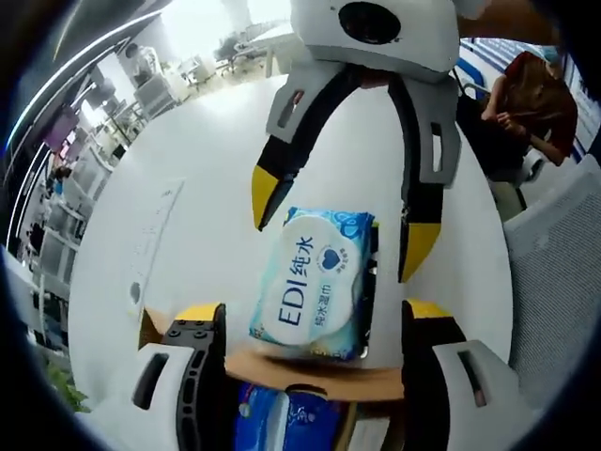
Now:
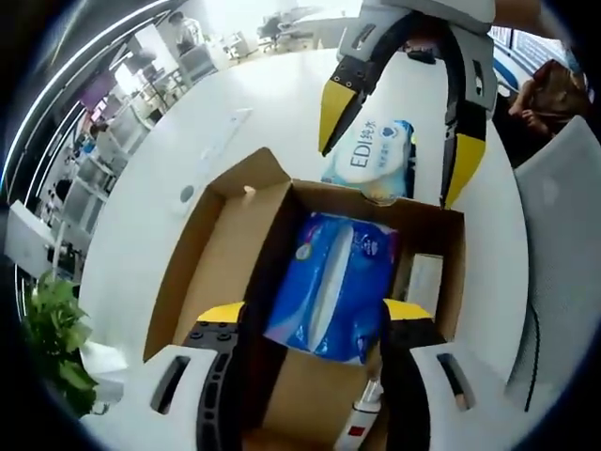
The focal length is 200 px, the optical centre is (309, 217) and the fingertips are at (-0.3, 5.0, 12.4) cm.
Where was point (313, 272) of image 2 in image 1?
[256, 433]
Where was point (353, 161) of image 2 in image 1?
[282, 314]
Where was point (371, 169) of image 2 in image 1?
[305, 329]
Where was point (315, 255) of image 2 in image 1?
[255, 417]
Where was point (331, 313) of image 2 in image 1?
out of view
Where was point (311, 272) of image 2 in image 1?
[254, 432]
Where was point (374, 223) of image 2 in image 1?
[312, 388]
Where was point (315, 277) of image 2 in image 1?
[258, 435]
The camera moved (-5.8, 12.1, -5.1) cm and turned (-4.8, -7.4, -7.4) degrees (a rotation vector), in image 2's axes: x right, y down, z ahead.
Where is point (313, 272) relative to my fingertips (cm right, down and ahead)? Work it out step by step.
Match in image 1: (256, 433)
Lens distortion: too large to triangulate
Depth: about 16.2 cm
Right of the camera = (x - centre x) * depth / focal length = (313 - 309) * 16.2 / 200 = 0.3 cm
Down from the camera = (y - centre y) * depth / focal length = (272 - 217) * 16.2 / 200 = 4.5 cm
Offset = (right, down, depth) - fingertips = (0.3, 4.5, 16.2) - (-0.3, 5.0, 12.4) = (0.6, -0.5, 3.8) cm
Between the fingers? no
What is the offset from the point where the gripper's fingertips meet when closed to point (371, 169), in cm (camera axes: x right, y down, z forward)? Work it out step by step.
Match in image 1: (305, 329)
Lens distortion: too large to triangulate
Depth: about 19.0 cm
Right of the camera: about 6.3 cm
Down from the camera: about -4.9 cm
Offset = (right, down, depth) - fingertips = (6.3, -4.9, 19.0) - (-0.3, 5.0, 12.4) = (6.6, -9.9, 6.6) cm
Between the fingers? no
